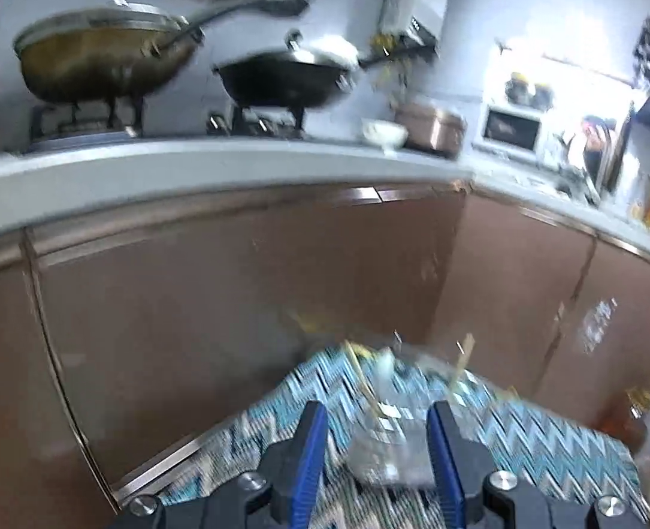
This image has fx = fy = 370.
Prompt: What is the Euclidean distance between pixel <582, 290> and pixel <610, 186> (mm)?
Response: around 680 mm

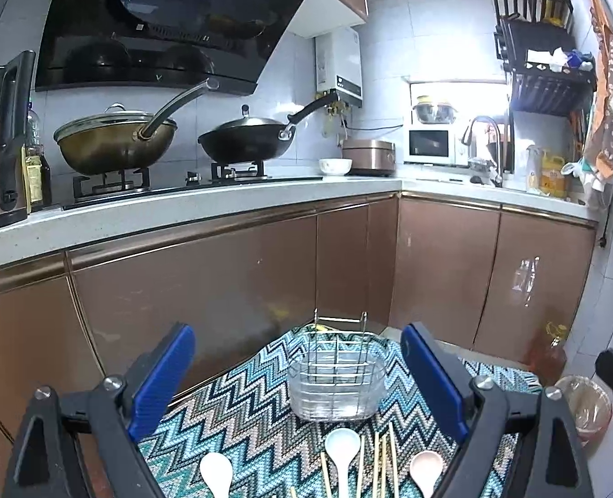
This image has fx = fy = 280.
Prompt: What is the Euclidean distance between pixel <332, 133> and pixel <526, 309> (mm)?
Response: around 1446 mm

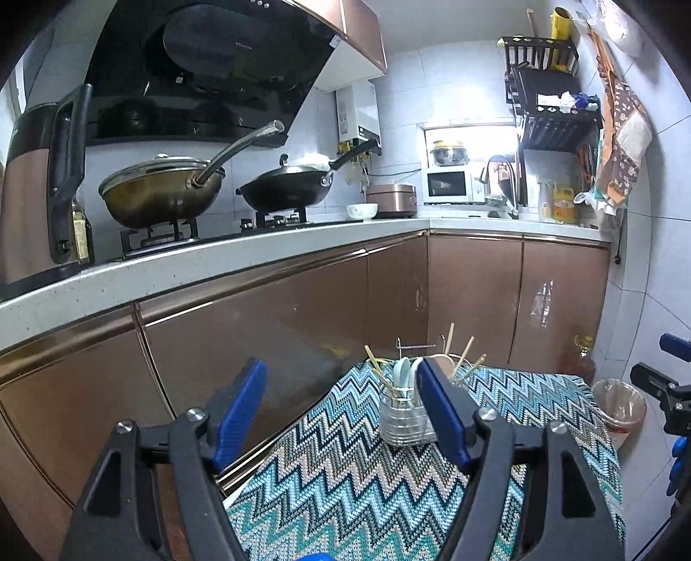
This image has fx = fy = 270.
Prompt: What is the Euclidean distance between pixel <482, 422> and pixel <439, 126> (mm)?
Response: around 1906 mm

